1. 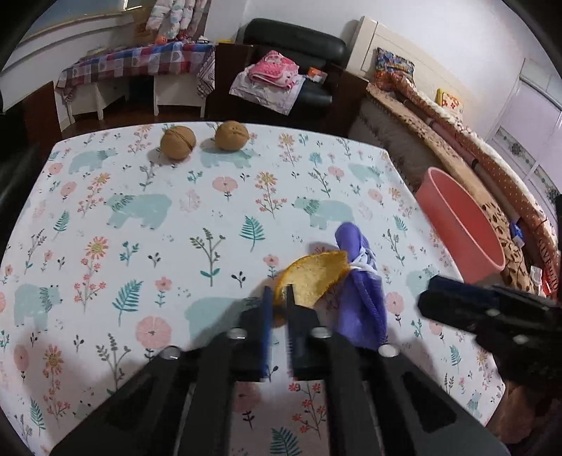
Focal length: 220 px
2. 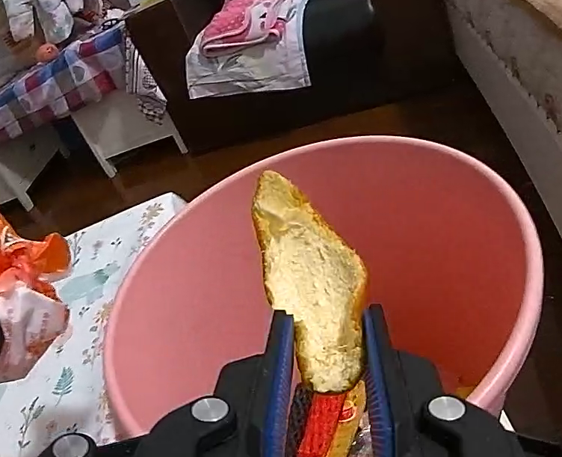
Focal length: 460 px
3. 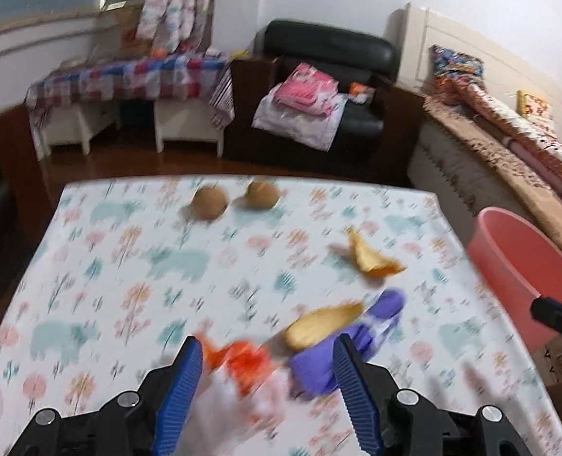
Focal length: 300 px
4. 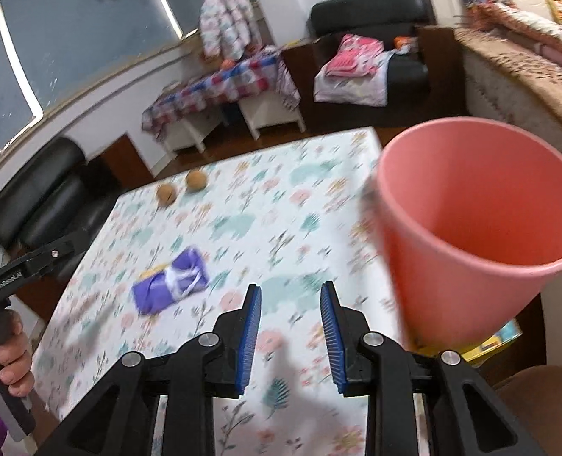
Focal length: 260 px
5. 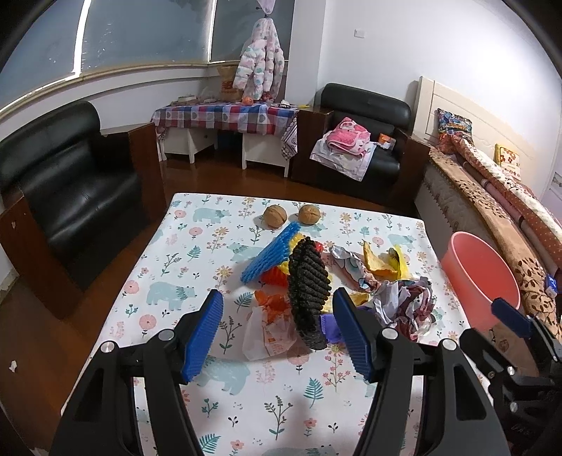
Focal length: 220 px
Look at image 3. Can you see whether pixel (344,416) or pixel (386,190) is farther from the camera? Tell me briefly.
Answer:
Pixel (386,190) is further.
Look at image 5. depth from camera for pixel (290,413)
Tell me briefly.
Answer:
0.152 meters or so.
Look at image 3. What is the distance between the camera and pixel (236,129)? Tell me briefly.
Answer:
It's 1.400 meters away.
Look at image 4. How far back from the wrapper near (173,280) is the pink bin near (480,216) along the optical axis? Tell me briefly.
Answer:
My estimate is 0.049 meters.
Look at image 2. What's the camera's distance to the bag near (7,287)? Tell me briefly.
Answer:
Depth: 0.137 meters.
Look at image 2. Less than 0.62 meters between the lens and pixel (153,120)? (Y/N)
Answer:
N.
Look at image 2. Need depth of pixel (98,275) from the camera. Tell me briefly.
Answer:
0.348 meters.
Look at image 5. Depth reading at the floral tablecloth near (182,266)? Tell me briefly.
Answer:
Somewhere near 0.277 meters.
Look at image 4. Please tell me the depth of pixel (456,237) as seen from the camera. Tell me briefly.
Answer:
Pixel (456,237) sits about 0.327 meters away.
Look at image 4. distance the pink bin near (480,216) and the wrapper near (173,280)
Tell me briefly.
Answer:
~0.384 meters
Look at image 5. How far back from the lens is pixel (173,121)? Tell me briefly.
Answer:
It's about 1.495 meters away.
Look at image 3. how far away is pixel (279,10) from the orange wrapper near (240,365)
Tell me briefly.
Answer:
2.080 meters
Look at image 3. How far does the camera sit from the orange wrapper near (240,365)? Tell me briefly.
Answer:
Approximately 0.153 meters.
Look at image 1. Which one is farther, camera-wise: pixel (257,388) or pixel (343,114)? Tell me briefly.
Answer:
I'd go with pixel (343,114).
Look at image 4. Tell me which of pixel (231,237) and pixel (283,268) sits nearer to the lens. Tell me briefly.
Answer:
It looks like pixel (283,268) is nearer.
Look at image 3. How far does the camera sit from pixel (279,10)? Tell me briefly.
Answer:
That's 1.580 meters.
